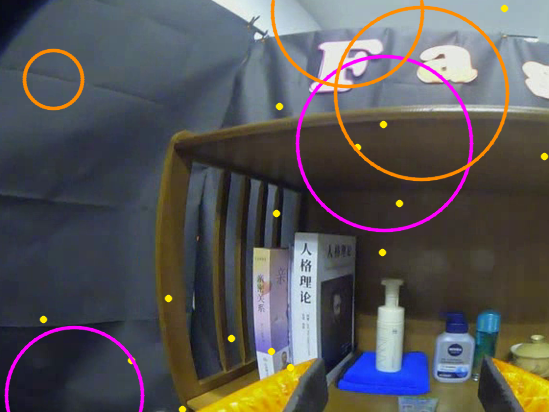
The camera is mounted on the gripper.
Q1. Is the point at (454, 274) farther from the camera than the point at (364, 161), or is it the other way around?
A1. the point at (454, 274)

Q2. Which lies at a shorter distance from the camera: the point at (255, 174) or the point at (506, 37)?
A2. the point at (255, 174)

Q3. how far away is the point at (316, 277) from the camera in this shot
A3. 393 mm

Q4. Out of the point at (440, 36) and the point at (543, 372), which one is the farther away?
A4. the point at (440, 36)

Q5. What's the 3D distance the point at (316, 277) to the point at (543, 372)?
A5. 386 mm

